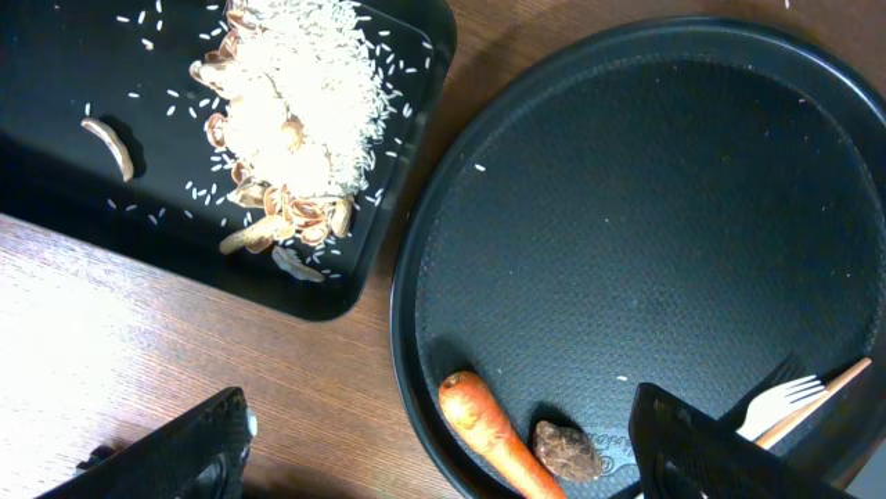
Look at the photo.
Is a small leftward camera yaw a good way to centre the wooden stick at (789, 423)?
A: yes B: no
B
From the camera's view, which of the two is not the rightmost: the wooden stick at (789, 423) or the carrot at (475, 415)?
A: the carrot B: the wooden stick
A
